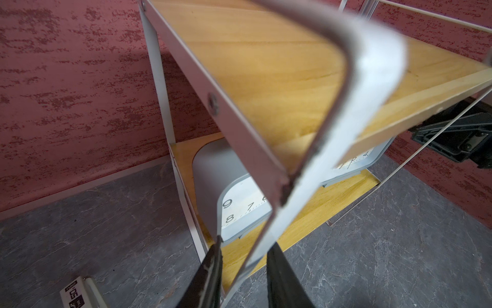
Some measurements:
Would the clock located at (x=233, y=205) remain out ahead of the end effector after it moves 4.1 inches forward?
No.
How far does the clock located at (x=233, y=205) sit to either side of the jaws (inches)?
0.4 inches to the left.
